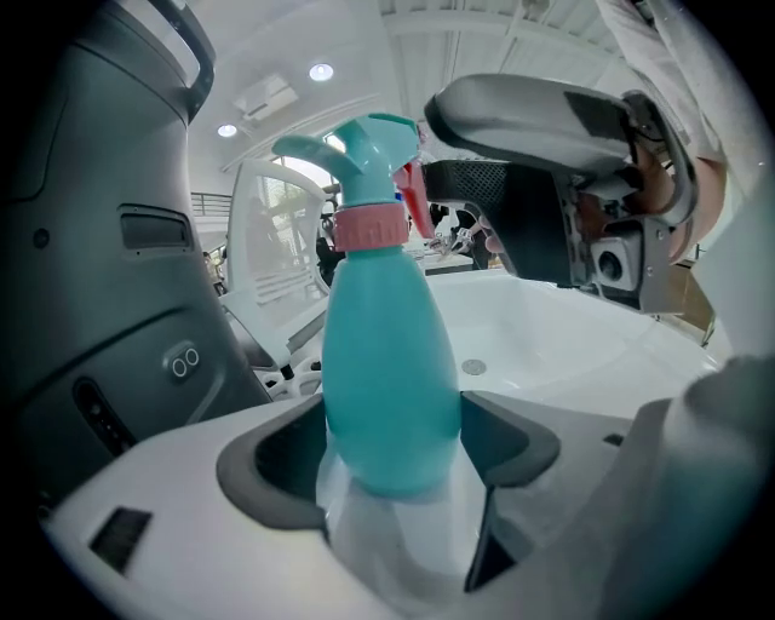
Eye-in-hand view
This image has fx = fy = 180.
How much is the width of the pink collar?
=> Around 1.9 centimetres, I'd say.
